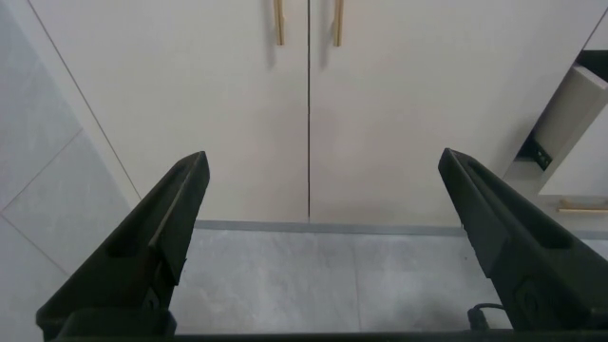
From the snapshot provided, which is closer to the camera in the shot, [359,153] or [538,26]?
[538,26]

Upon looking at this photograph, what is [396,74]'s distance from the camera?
47.4 centimetres

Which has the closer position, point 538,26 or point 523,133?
point 538,26

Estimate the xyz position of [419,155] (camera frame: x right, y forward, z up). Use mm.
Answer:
(219, 588, 39)

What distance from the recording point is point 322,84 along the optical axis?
0.490 metres

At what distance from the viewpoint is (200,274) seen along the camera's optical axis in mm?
783

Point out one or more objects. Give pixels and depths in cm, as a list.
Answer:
- open drawer (570, 104): 46.5 cm

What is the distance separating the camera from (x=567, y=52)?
44.3 cm

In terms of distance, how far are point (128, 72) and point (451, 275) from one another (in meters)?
0.821

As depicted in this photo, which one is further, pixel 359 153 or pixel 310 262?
pixel 310 262

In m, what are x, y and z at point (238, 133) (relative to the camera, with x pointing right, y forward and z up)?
(-0.119, 0.567, 0.077)

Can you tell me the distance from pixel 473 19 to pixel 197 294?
2.533ft

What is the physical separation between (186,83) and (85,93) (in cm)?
18.4

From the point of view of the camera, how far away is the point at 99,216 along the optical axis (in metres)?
0.644

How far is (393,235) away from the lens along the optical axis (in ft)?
2.816

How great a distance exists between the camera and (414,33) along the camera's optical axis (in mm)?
430

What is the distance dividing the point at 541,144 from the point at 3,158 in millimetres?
862

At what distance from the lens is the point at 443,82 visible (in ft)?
1.578
